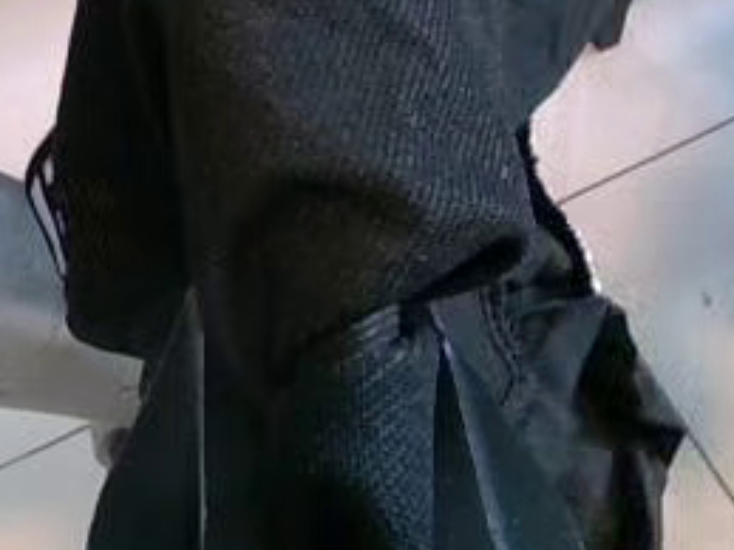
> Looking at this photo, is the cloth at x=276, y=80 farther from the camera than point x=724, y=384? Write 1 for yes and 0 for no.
0
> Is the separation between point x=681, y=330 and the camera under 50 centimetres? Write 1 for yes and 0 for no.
0
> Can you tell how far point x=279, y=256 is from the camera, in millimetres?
74 millimetres
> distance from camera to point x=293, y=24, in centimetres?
7.9 centimetres
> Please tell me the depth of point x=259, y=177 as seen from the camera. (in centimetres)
7.5 centimetres
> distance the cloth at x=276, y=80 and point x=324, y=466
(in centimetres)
2.5 centimetres
